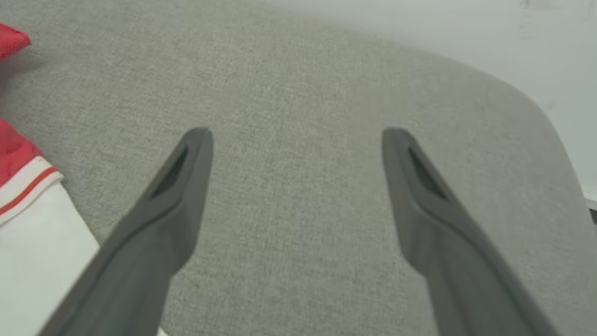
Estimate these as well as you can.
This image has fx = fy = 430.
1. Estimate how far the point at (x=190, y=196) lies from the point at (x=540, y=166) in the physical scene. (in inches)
Roughly 13.7 in in a straight line.
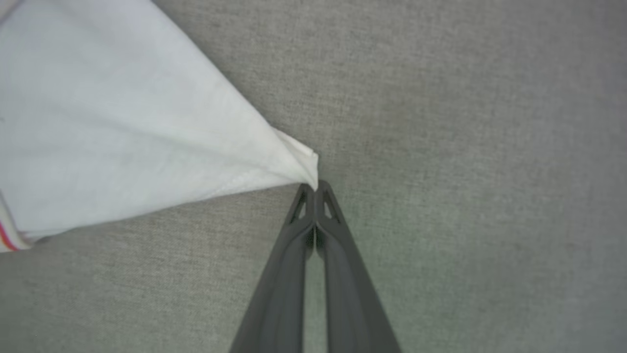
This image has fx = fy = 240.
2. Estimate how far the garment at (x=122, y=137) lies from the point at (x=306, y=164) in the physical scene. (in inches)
Roughly 3.0 in in a straight line.
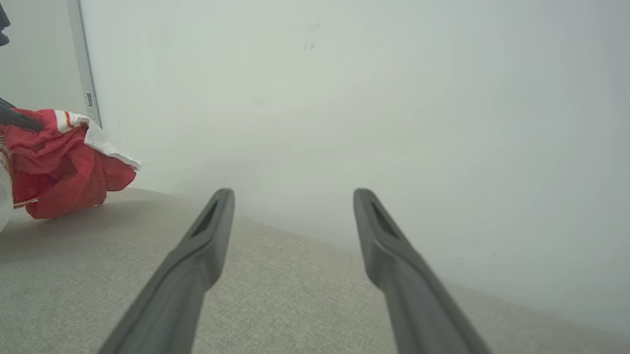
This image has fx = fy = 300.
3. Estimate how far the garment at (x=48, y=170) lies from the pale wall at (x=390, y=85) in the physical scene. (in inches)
Roughly 18.5 in in a straight line.
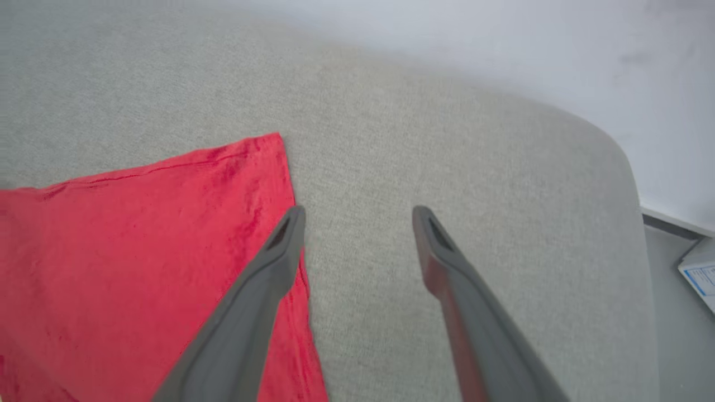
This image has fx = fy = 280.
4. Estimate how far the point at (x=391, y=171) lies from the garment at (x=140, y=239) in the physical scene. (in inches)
Roughly 9.1 in in a straight line.
